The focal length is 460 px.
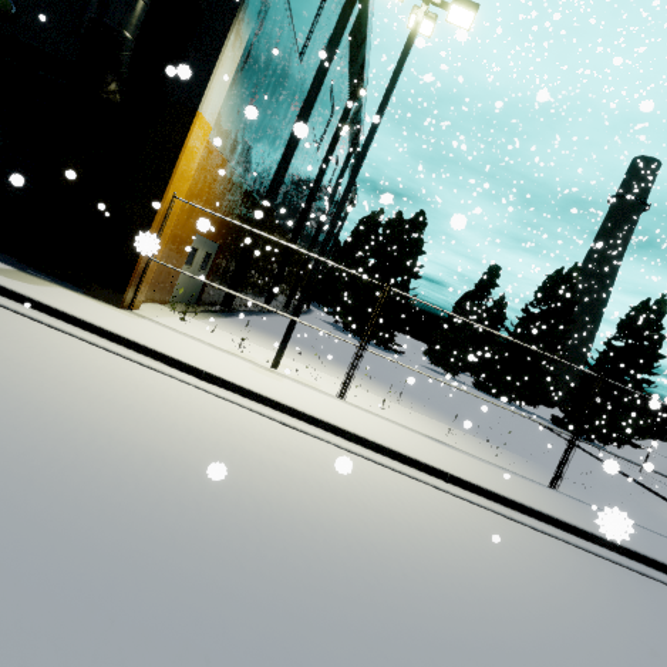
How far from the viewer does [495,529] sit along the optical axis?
24.1 feet

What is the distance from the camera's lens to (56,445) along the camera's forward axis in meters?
4.58

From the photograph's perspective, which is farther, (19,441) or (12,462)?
(19,441)

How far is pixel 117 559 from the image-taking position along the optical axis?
342 centimetres

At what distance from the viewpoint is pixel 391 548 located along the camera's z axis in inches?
208

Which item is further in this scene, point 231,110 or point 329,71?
point 329,71

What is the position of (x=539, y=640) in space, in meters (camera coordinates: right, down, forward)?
(2.12, 3.15, 4.62)

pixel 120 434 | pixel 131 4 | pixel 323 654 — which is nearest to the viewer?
pixel 323 654

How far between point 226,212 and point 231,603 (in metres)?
15.0

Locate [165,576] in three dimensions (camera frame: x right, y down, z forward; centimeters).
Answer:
(-124, 180, 343)

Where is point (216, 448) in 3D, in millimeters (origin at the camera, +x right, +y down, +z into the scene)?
(-1526, 1520, 6067)

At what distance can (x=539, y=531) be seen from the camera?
26.7ft

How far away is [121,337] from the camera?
8.63 meters

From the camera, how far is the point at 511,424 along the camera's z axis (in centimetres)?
2368

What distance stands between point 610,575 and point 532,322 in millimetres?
34926

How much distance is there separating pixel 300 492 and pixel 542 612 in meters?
3.14

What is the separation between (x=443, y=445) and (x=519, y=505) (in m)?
2.44

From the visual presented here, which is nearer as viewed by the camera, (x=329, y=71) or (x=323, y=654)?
(x=323, y=654)

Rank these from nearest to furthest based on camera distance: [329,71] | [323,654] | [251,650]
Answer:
[251,650] → [323,654] → [329,71]

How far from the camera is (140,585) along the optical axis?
10.7 feet

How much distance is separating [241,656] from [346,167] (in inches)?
1599

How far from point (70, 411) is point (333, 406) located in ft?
18.5

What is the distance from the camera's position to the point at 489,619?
4650 mm
